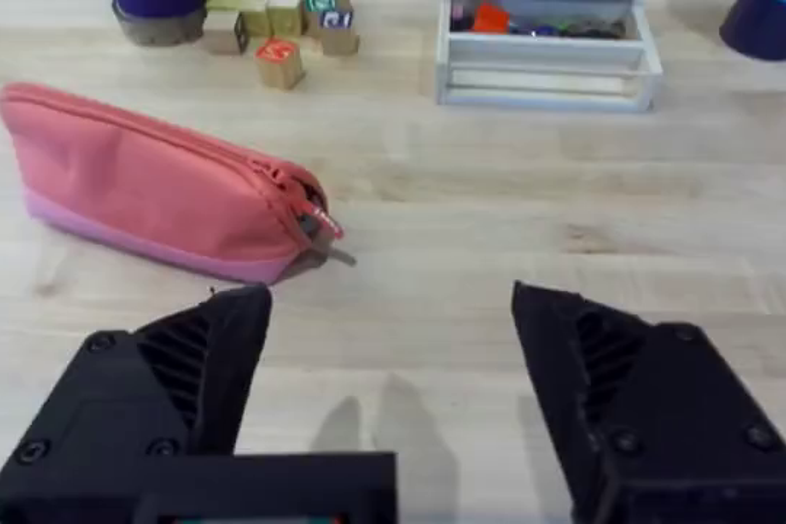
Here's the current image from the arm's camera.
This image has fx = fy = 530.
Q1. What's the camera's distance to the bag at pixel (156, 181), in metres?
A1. ~0.327 metres.

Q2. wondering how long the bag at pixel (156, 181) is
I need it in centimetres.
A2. ~22.1 centimetres.

